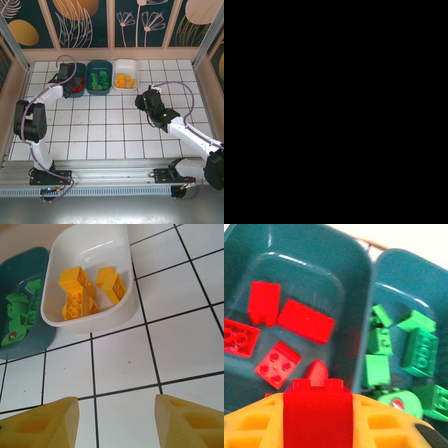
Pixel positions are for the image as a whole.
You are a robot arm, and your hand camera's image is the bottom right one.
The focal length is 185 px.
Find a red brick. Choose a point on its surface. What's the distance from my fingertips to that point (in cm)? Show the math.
Where the fingertips would meet: pixel (315, 404), depth ≈ 9.4 cm
Red brick: pixel (318, 408), depth ≈ 7.0 cm
Forward = object depth - fingertip depth = 7.0 - 9.4 = -2.4 cm
Right of the fingertips ≈ 0.1 cm
Down from the fingertips ≈ -0.7 cm
Straight-line distance = √(forward² + right² + down²) = √((-2.4)² + 0.1² + (-0.7)²) = 2.5 cm
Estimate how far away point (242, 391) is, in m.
0.20
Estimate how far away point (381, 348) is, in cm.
23.1
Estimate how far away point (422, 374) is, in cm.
24.3
